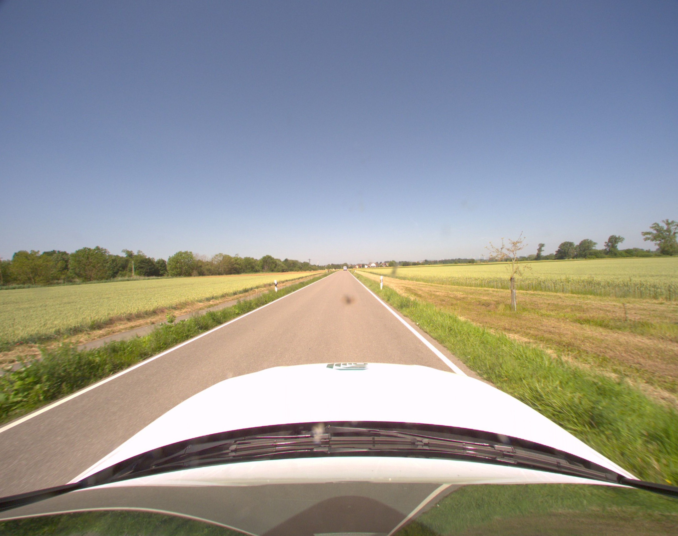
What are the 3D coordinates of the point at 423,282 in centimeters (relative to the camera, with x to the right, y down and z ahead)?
(956, 183, 3046)

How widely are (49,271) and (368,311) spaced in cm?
11675

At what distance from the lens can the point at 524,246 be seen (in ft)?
36.5

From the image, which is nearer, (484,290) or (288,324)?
(288,324)

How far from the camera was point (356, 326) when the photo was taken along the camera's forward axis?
6.61 meters

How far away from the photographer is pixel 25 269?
243ft

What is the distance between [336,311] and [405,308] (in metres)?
2.39

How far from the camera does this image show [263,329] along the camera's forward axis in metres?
6.83

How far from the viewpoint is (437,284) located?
26398mm

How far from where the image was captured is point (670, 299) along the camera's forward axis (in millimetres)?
11873

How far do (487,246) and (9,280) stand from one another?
120736 millimetres

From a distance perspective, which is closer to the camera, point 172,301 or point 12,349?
point 12,349

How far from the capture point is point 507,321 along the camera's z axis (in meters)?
9.00

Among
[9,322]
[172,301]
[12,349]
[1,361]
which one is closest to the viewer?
[1,361]

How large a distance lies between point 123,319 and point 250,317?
638 cm

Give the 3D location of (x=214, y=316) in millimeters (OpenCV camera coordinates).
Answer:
(-4095, 1564, 8056)

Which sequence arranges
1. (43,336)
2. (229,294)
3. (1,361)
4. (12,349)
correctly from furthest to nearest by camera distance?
(229,294)
(43,336)
(12,349)
(1,361)

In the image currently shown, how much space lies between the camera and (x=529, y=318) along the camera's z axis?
960cm

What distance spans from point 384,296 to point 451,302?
4753mm

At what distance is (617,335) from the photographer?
22.4ft

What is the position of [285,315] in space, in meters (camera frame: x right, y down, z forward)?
(-2.05, 1.69, 8.88)

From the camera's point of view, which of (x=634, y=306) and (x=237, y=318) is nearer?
(x=237, y=318)

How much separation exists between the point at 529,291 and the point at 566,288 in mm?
1900
